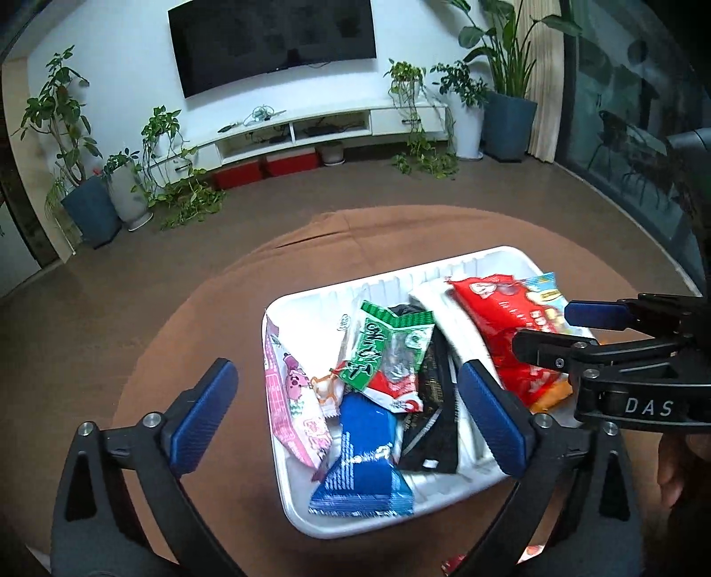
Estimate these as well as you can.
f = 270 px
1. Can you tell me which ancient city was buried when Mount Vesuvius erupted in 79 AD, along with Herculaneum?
Pompeii
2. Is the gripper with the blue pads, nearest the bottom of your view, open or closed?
The gripper is open.
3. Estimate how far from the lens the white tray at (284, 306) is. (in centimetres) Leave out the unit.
22.0
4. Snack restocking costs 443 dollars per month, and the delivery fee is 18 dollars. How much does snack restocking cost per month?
443 dollars
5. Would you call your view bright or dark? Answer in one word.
Bright
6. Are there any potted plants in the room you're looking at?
Yes, several.
